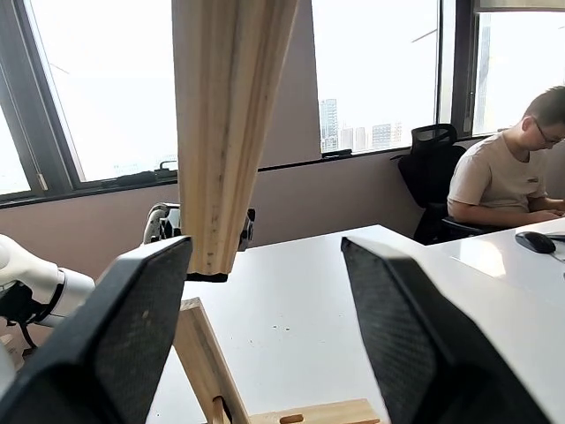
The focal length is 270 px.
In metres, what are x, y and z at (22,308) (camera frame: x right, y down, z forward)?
(-0.299, 0.096, 0.315)

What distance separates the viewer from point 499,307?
20.22 inches

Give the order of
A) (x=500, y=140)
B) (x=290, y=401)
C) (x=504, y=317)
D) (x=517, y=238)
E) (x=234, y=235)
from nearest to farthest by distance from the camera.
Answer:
1. (x=234, y=235)
2. (x=290, y=401)
3. (x=504, y=317)
4. (x=517, y=238)
5. (x=500, y=140)

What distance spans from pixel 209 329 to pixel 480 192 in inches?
54.19

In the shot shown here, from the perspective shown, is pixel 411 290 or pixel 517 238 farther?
pixel 517 238

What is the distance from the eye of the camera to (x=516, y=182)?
1174 mm

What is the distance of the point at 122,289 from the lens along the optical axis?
0.213ft

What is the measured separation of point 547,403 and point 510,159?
3.825ft

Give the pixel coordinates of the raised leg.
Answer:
[226,132]

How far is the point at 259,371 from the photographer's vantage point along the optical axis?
0.439 m

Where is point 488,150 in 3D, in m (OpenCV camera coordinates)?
(0.921, -0.333, 1.154)

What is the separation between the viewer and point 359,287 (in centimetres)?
8.9

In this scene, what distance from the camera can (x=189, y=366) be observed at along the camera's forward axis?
0.219 m

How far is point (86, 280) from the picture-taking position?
381 millimetres

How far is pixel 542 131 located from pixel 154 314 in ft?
4.776

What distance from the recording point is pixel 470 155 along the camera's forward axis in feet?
3.893

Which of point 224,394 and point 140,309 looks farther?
point 224,394

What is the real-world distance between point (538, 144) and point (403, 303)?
1433 mm
